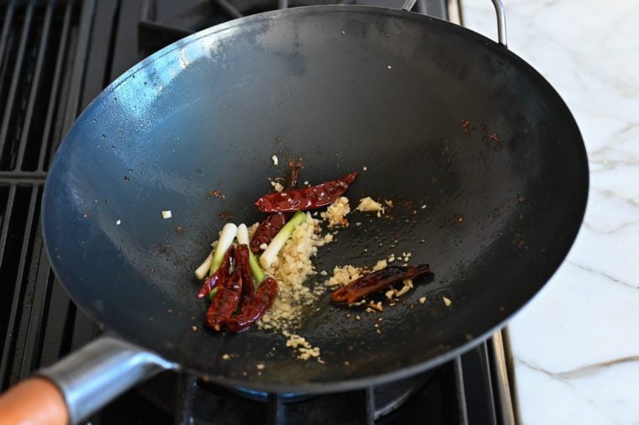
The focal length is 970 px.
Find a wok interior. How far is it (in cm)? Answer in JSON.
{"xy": [335, 129], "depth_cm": 63.9}
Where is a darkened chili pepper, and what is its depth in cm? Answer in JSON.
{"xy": [305, 196], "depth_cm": 62.1}
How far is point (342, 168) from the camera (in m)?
0.64
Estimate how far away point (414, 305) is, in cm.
55.6
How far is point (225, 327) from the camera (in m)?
0.55
